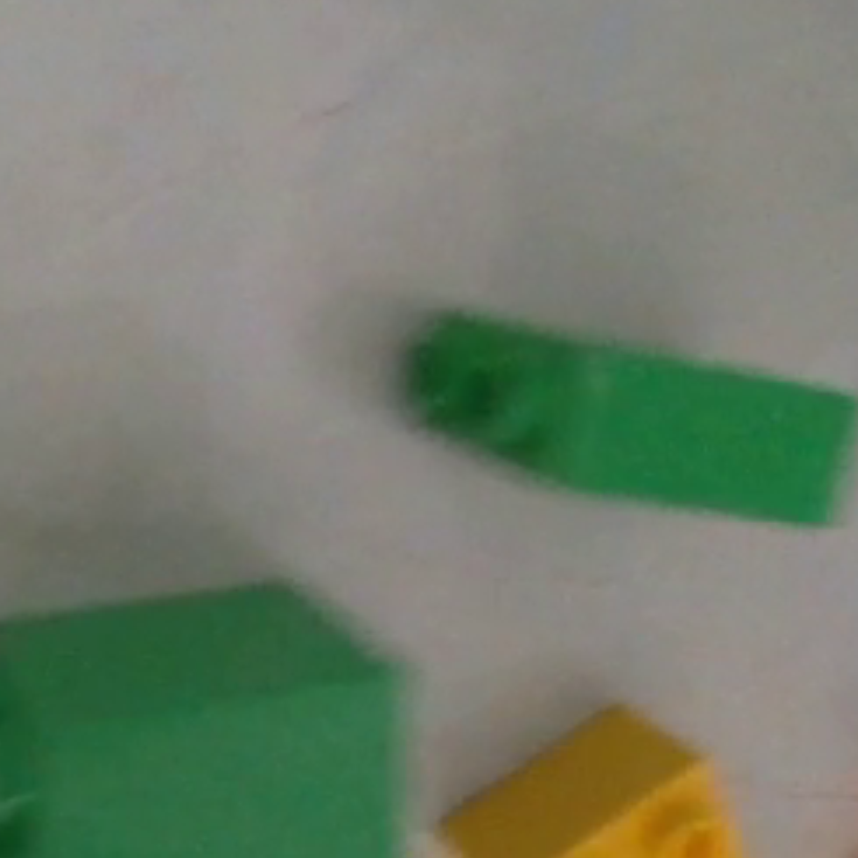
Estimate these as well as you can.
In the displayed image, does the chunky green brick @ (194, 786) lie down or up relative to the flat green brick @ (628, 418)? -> down
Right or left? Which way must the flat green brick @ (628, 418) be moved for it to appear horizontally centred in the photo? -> left
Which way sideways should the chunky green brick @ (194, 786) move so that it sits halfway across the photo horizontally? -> right
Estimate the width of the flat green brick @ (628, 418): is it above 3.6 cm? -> no
